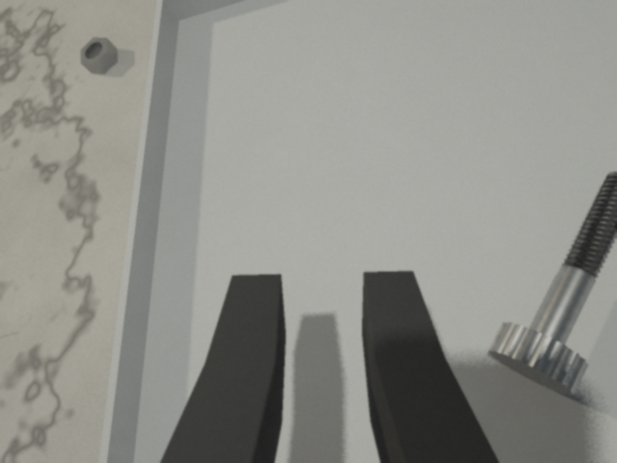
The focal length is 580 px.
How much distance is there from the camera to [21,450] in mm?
180

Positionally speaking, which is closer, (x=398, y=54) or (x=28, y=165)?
(x=398, y=54)

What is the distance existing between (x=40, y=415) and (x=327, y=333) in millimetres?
98

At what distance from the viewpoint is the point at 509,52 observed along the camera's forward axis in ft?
0.558

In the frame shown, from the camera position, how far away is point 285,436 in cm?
15.0

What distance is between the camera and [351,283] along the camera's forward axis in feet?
0.524

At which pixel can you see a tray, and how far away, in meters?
[358,185], 0.171 meters

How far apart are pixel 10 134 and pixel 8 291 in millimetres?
73

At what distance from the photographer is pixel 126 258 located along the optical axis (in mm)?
176

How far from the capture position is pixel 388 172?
0.554 ft

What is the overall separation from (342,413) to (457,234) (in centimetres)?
5.5

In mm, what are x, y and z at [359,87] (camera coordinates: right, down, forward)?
(16, -46, 184)

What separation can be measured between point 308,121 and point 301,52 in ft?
0.095

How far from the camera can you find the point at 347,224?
16.7cm

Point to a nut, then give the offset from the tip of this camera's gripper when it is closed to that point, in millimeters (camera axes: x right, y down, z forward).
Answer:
[98,55], offset (-86, -84, 122)

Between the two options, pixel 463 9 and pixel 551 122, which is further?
pixel 463 9

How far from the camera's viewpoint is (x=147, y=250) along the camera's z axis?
7.24 inches

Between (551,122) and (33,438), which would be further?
(33,438)

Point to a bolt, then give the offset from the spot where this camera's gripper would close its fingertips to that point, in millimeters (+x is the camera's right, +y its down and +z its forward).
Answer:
[563,304], offset (52, 2, 17)

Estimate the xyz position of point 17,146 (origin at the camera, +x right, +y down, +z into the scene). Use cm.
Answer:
(-11.9, -3.5, 23.8)
